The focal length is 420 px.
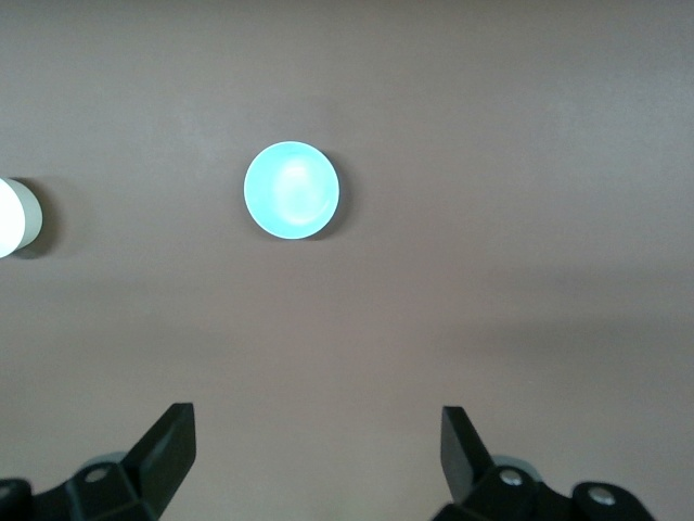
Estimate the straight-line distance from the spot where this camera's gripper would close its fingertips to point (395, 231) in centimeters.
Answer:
41.4

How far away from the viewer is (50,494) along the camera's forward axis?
0.106 m

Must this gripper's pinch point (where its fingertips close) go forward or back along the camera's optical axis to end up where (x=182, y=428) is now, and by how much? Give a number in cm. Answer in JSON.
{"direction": "back", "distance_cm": 2.5}

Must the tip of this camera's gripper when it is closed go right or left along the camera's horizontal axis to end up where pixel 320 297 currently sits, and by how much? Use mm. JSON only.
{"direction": "left", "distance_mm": 30}

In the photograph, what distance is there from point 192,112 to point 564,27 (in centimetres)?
47.9

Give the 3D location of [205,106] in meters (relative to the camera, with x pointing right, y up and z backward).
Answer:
(-0.192, 0.207, -0.557)

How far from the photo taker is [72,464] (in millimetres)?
668

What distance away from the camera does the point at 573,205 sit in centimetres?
53.1

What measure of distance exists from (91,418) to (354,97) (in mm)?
624

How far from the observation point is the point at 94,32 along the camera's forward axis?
553mm

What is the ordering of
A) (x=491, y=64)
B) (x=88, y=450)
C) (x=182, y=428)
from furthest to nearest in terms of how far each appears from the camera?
(x=88, y=450) → (x=491, y=64) → (x=182, y=428)

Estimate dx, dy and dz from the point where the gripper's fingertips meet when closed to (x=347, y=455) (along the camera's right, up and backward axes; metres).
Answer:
(0.007, -0.225, -0.453)

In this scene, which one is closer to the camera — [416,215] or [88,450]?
[416,215]

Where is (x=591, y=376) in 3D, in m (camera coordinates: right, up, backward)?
(0.326, -0.154, -0.562)

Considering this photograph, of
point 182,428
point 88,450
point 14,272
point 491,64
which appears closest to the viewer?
point 182,428

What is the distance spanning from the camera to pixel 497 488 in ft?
0.328

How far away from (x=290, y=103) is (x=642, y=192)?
461 millimetres

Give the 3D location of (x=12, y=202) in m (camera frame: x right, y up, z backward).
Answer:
(-0.452, 0.080, -0.556)

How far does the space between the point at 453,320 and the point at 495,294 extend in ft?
0.212

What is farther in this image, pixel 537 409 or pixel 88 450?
pixel 88 450

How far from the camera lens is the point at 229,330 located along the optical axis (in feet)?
1.982

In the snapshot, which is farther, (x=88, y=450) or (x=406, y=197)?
(x=88, y=450)

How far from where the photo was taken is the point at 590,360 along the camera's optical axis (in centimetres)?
55.9

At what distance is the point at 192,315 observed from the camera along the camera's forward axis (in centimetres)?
60.6

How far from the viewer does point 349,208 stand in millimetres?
560

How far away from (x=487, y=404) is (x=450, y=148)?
353 millimetres

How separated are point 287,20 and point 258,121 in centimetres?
13.0
